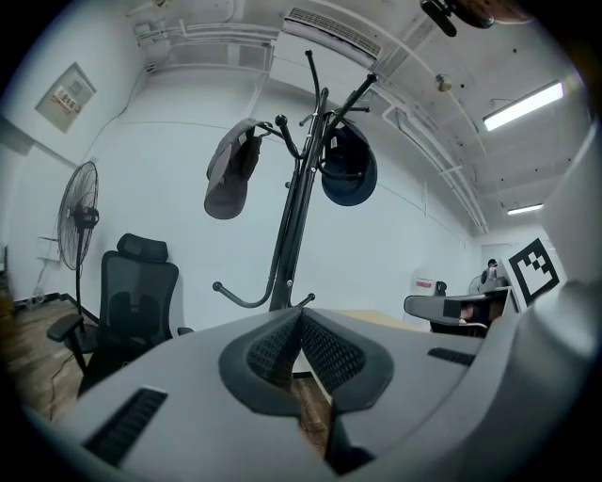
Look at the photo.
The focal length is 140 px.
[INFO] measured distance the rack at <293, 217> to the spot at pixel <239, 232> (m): 0.9
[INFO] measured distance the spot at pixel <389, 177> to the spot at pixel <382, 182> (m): 0.2
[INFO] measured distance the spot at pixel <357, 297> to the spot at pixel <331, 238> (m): 0.7
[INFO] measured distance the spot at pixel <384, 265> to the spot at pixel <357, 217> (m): 0.6
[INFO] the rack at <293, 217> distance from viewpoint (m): 0.3
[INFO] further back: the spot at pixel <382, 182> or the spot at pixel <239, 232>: spot at pixel <382, 182>
